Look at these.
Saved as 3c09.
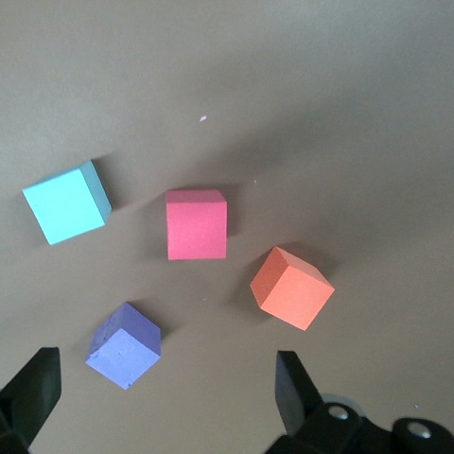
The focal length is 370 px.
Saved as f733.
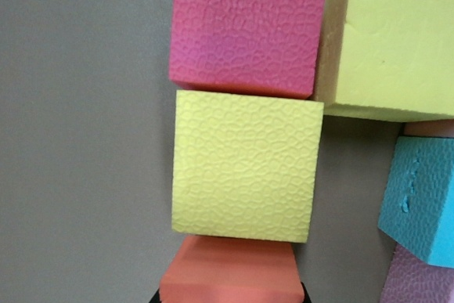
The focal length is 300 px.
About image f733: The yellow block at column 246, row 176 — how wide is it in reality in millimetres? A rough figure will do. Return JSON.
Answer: {"result_mm": 59}
